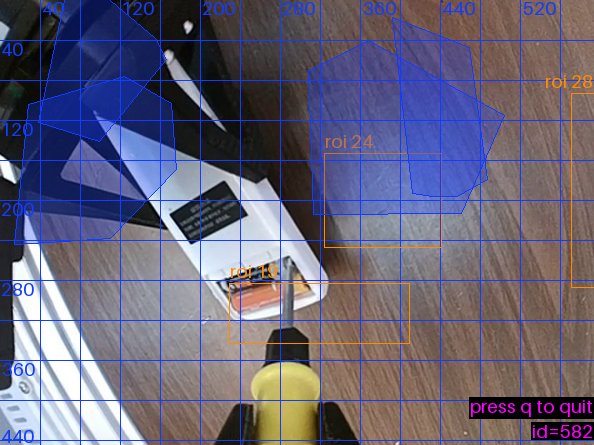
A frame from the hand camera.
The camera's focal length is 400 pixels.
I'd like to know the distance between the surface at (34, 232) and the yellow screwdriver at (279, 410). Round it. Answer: approx 0.21 metres
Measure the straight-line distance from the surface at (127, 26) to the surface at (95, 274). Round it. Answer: roughly 0.16 metres
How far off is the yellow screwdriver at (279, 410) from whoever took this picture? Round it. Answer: Close to 0.08 metres.
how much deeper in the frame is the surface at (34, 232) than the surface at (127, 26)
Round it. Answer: About 0.12 metres further away.
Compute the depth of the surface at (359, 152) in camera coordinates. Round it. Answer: Its depth is about 0.19 metres.
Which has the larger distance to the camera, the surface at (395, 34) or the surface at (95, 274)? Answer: Probably the surface at (95, 274).
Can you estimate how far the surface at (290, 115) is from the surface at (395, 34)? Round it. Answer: ~0.07 metres
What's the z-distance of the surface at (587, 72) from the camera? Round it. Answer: The surface at (587, 72) sits about 0.17 metres away.
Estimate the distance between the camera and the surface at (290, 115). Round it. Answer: Roughly 0.19 metres from the viewpoint.
